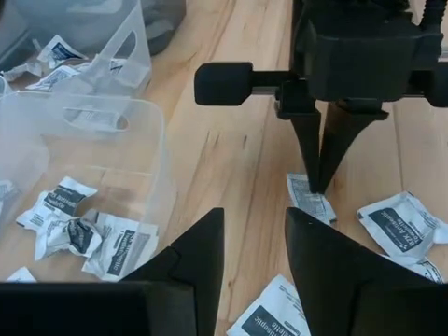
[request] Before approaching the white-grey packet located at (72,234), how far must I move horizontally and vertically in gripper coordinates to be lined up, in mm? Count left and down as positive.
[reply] (+131, +70)
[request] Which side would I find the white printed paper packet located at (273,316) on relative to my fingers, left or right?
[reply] right
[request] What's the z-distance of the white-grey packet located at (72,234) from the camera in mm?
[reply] 232
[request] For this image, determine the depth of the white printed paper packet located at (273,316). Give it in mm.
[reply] 198
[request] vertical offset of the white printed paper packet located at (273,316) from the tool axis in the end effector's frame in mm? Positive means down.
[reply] +102
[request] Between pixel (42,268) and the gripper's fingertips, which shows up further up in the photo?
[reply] the gripper's fingertips
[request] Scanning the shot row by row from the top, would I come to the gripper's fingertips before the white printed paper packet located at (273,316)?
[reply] yes
